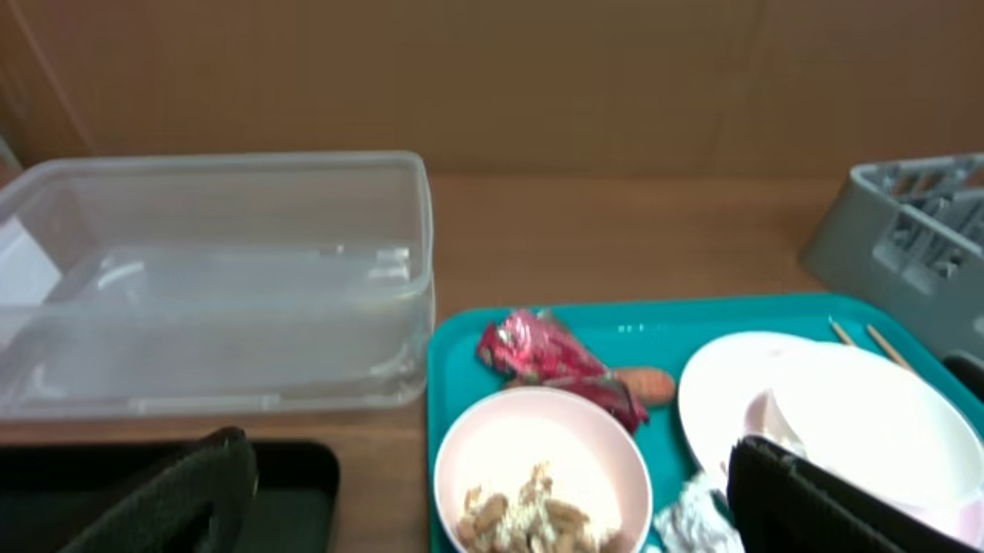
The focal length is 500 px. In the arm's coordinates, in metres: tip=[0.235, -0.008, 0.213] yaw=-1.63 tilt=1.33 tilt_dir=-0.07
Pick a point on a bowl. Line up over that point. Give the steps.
Bowl: pixel (531, 427)
Spot straight below the gripper: below the image
Offset right in the image: about 0.037 m
Offset up in the image: about 0.136 m
Image right, in the arm's axes = (cos(yaw), sin(yaw)) = (cos(-1.63), sin(-1.63)) = (-0.059, -0.998)
Image up, in the arm's axes = (-sin(yaw), cos(yaw)) = (0.998, -0.059)
Move = offset right * image right + offset up * image up = 0.037 * (-0.059, -0.998) + 0.136 * (0.998, -0.059) = (0.134, -0.045) m
Goal = tip + move = (0.235, -0.008) + (0.134, -0.045) = (0.369, -0.053) m
Distance to move = sqrt(0.134^2 + (-0.045)^2) = 0.141 m
Lined up already (within 0.02 m)? 0.141 >= 0.02, so no
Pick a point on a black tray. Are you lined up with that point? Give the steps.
Black tray: pixel (53, 475)
Spot straight below the gripper: below the image
Offset right in the image: about -0.251 m
Offset up in the image: about 0.099 m
Image right, in the arm's axes = (cos(yaw), sin(yaw)) = (cos(-1.63), sin(-1.63)) = (-0.059, -0.998)
Image up, in the arm's axes = (-sin(yaw), cos(yaw)) = (0.998, -0.059)
Move = offset right * image right + offset up * image up = -0.251 * (-0.059, -0.998) + 0.099 * (0.998, -0.059) = (0.114, 0.245) m
Goal = tip + move = (0.235, -0.008) + (0.114, 0.245) = (0.349, 0.237) m
Distance to move = sqrt(0.114^2 + 0.245^2) = 0.270 m
Lined up (within 0.02 m)? 0.270 >= 0.02, so no
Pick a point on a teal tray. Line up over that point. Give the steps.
Teal tray: pixel (637, 335)
Spot straight below the gripper: below the image
Offset right in the image: about 0.137 m
Offset up in the image: about 0.247 m
Image right, in the arm's axes = (cos(yaw), sin(yaw)) = (cos(-1.63), sin(-1.63)) = (-0.059, -0.998)
Image up, in the arm's axes = (-sin(yaw), cos(yaw)) = (0.998, -0.059)
Move = offset right * image right + offset up * image up = 0.137 * (-0.059, -0.998) + 0.247 * (0.998, -0.059) = (0.238, -0.151) m
Goal = tip + move = (0.235, -0.008) + (0.238, -0.151) = (0.473, -0.159) m
Distance to move = sqrt(0.238^2 + (-0.151)^2) = 0.282 m
Lined up already (within 0.02 m)? 0.282 >= 0.02, so no
